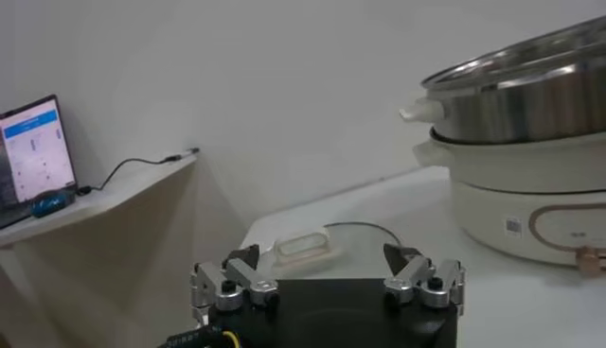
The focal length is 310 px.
Input: Looking at this picture, how long is the handle located at (426,110)?
[A] 1.4 in
[B] 0.9 in
[C] 2.1 in
[D] 0.6 in
Output: [C] 2.1 in
Input: Estimate how far from the lens the handle located at (426,110) is.
[A] 14.5 in
[B] 26.9 in
Output: [A] 14.5 in
Input: If I'm looking through this camera, how far away is the laptop located at (36,169)?
[A] 15.4 in
[B] 29.5 in
Output: [B] 29.5 in
